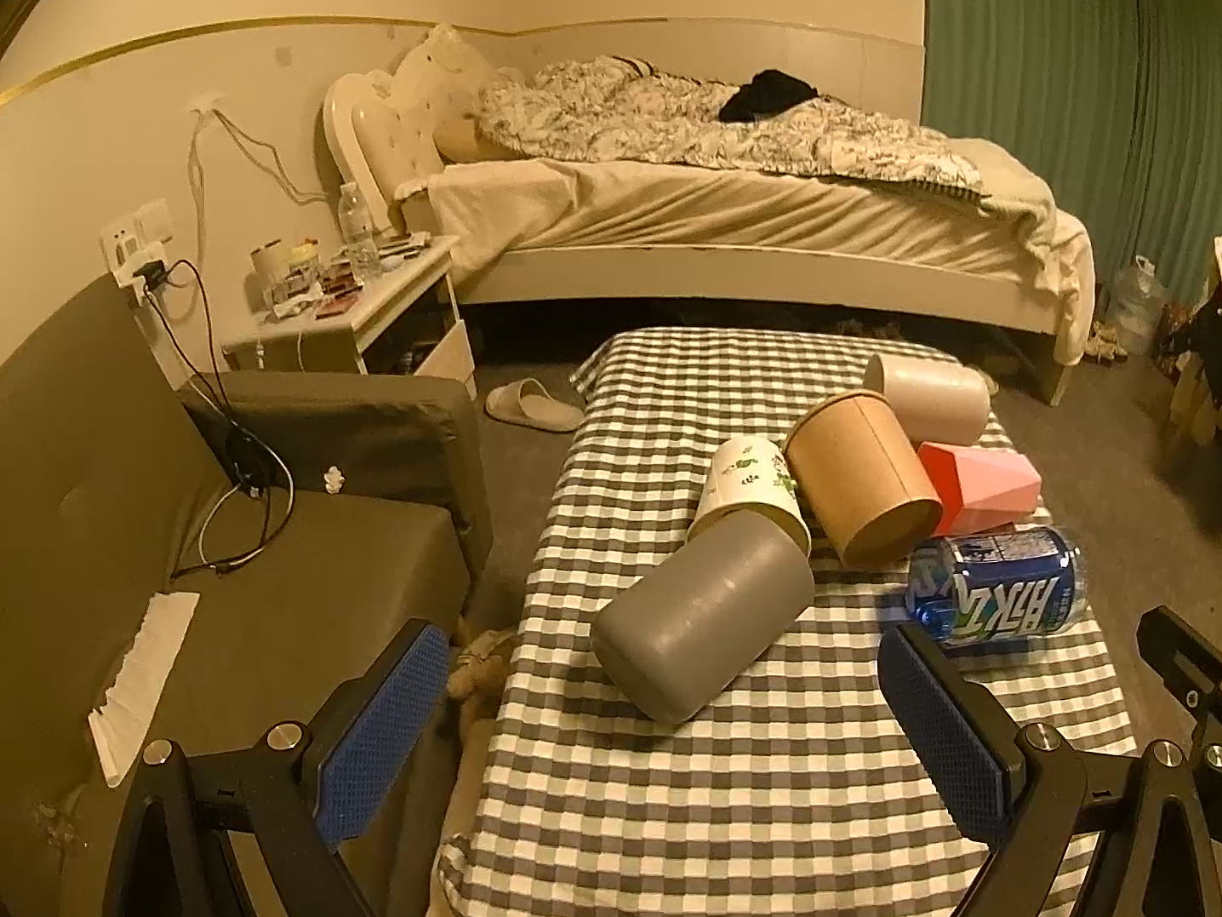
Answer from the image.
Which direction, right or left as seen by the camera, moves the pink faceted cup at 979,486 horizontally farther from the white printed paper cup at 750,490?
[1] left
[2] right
2
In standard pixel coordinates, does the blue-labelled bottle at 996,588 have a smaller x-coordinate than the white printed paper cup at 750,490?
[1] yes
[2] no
2
